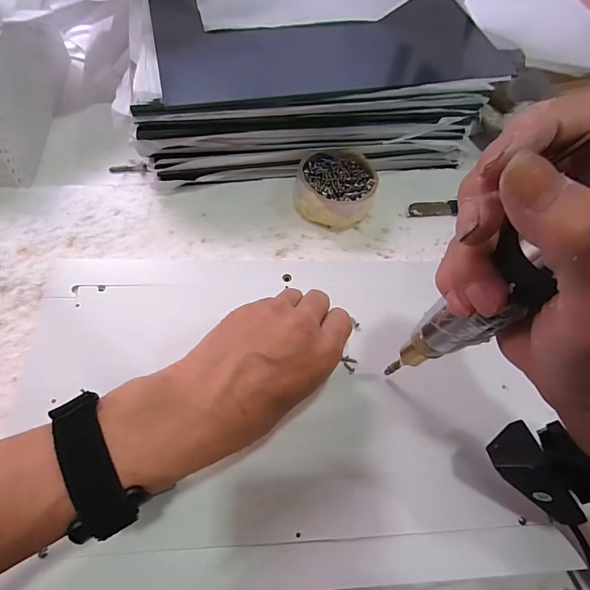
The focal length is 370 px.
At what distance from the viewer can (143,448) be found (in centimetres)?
18.8

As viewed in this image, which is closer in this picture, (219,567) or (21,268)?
(219,567)

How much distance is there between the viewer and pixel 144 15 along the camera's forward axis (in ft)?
1.267

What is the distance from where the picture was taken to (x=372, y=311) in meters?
0.345

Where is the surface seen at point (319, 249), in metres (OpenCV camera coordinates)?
(0.025, -0.047, 0.385)

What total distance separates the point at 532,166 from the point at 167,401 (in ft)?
0.643

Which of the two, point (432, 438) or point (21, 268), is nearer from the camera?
point (432, 438)

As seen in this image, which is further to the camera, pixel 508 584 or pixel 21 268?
pixel 21 268

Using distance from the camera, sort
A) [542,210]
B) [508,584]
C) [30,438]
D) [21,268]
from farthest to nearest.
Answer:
[21,268], [508,584], [30,438], [542,210]

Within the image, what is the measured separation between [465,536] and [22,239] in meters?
0.462

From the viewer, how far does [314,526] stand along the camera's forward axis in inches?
10.19

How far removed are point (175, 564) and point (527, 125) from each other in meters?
0.313

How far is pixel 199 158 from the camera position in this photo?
0.392 meters

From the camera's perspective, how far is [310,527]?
0.846 ft

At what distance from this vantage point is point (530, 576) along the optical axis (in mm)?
278

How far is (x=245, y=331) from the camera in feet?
0.764

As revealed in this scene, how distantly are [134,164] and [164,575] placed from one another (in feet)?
1.313

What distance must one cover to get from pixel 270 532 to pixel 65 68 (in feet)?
2.039

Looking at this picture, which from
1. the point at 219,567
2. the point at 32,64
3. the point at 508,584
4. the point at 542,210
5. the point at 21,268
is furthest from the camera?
the point at 32,64

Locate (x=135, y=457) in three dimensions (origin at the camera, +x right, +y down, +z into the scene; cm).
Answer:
(-8.0, 8.1, 18.6)

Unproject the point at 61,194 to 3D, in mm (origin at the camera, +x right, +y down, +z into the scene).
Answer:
(-252, -108, 400)

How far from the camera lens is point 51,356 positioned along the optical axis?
303 mm

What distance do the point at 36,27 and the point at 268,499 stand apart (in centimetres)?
55.5
